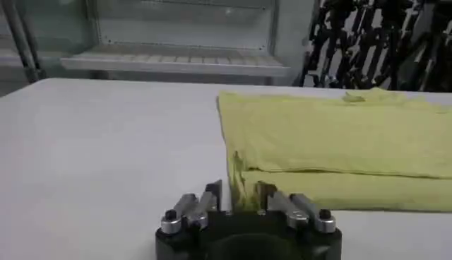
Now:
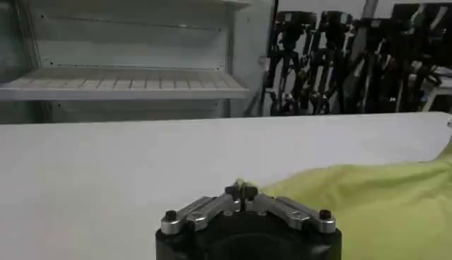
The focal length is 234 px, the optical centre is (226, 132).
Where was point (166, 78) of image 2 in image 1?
[209, 56]
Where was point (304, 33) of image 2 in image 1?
[355, 10]
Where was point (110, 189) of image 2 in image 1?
[153, 127]
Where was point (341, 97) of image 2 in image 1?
[394, 83]
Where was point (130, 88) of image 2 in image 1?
[176, 62]
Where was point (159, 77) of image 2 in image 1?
[203, 55]
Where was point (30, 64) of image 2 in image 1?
[92, 41]
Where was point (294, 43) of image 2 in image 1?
[343, 21]
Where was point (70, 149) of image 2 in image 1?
[123, 98]
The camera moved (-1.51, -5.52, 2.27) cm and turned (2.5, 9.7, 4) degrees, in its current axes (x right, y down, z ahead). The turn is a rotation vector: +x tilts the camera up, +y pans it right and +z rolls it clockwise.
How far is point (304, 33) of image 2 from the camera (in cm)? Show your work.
Match in image 1: (355, 10)
Lens distortion: small
Corrected for the turn = (355, 10) rotated by (-2.5, -9.7, -4) degrees = (298, 24)
Disparity in y = 24 − 33 = -9 px, too small to triangulate
Depth by eye ≈ 104.0 cm
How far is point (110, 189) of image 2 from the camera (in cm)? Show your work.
Match in image 1: (153, 127)
Lens distortion: small
Corrected for the turn = (153, 127) rotated by (-2.5, -9.7, -4) degrees = (107, 144)
Disparity in y = 144 − 189 = -45 px
Pixels from centre = 144 − 132 = 12 px
Depth = (focal length × move down − pixels from centre × move ahead) ÷ disparity = (234 × (-5.52) − 12 × 2.27) ÷ (-45) = (-1291.68 − 27.24) ÷ (-45) = -1318.92 ÷ (-45) = 29.3 cm
